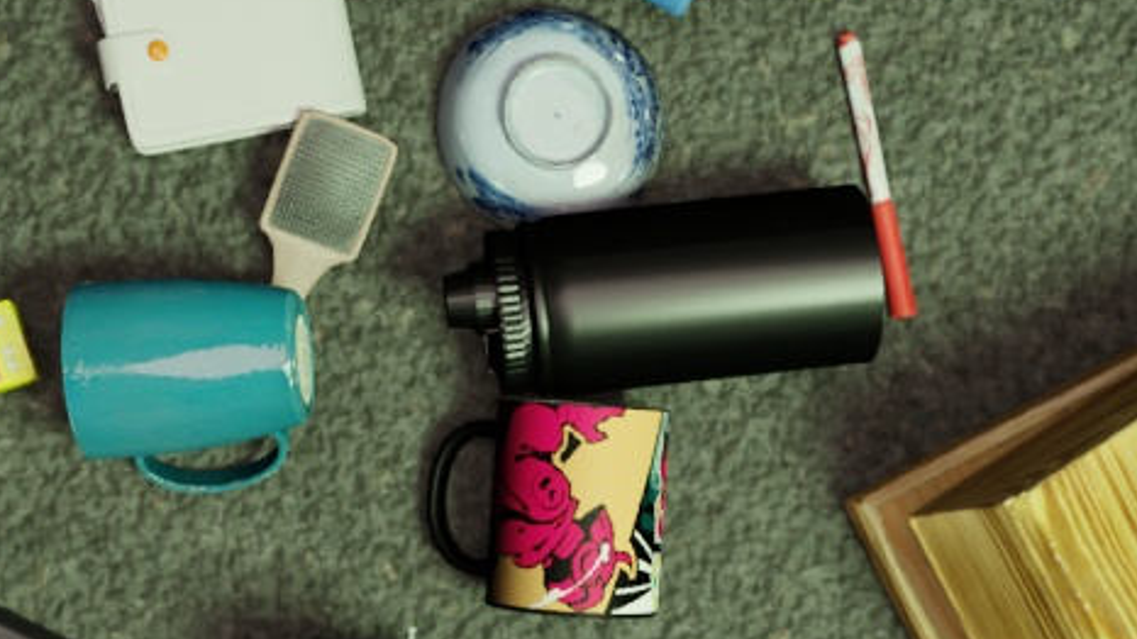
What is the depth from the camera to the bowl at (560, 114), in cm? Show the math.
Opposite edges: (435, 114), (659, 114)
Actual size parallel to the image plane ≈ 10.7 cm
Size in the image = 659 − 435 = 224 px
Focal length ≈ 2240 px
Distance from the camera = focal length × actual size ÷ size in the image = 2240 × 10.7 ÷ 224 = 107.0 cm
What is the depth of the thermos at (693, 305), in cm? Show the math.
Opposite edges: (446, 321), (882, 269)
Actual size parallel to the image plane ≈ 20.8 cm
Size in the image = √((882 − 446)² + (321 − 269)²) = 439 px
Distance from the camera = focal length × actual size ÷ size in the image = 2240 × 20.8 ÷ 439 = 106.1 cm
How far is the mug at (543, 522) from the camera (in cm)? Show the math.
Opposite edges: (421, 509), (666, 509)
Actual size parallel to the image plane ≈ 11.7 cm
Size in the image = 666 − 421 = 245 px
Distance from the camera = focal length × actual size ÷ size in the image = 2240 × 11.7 ÷ 245 = 107.0 cm
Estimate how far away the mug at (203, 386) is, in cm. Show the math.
Opposite edges: (62, 386), (315, 386)
Actual size parallel to the image plane ≈ 11.8 cm
Size in the image = 315 − 62 = 253 px
Distance from the camera = focal length × actual size ÷ size in the image = 2240 × 11.8 ÷ 253 = 104.5 cm
